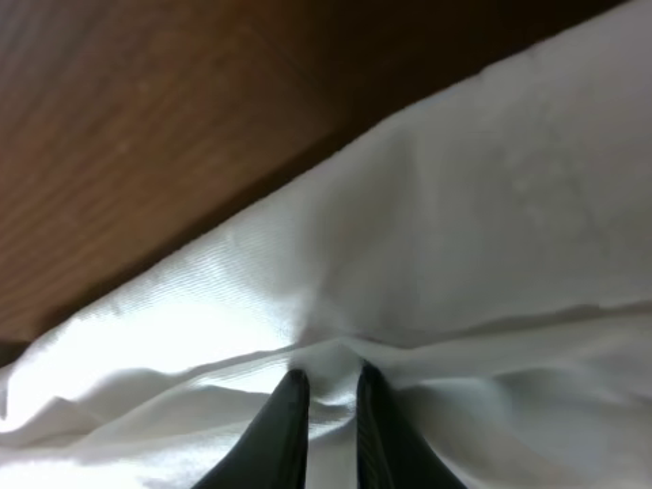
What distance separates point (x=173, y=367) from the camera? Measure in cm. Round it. 12
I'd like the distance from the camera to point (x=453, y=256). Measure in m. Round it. 0.08
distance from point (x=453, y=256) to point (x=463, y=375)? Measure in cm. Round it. 3
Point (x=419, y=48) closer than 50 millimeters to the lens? no
